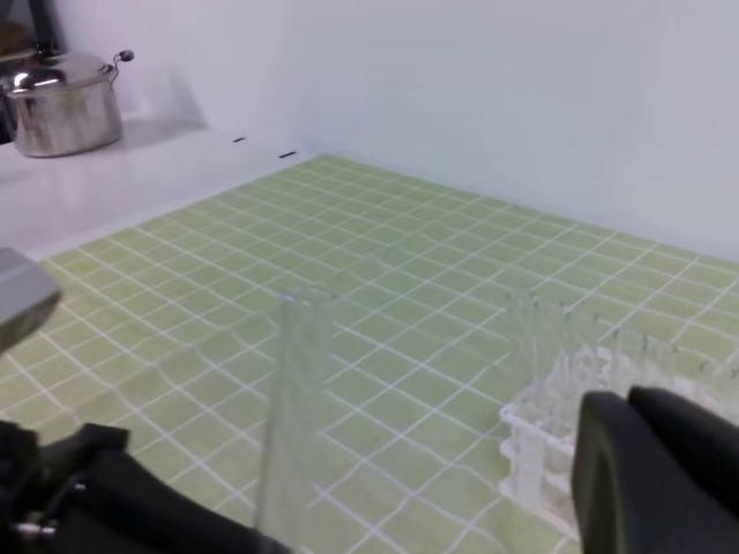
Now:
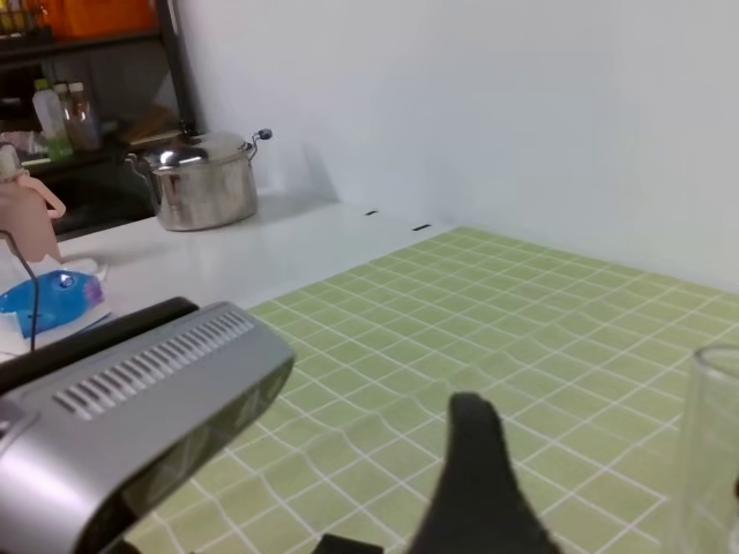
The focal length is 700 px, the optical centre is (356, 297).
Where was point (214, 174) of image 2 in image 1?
[72, 98]
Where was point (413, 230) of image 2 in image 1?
[279, 157]
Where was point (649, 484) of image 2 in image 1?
[454, 375]
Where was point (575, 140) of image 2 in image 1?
[420, 71]
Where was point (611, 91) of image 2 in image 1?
[450, 25]
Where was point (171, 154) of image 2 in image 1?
[25, 75]
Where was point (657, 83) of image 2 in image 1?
[488, 19]
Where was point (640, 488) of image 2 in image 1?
[446, 380]
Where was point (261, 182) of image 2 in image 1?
[127, 106]
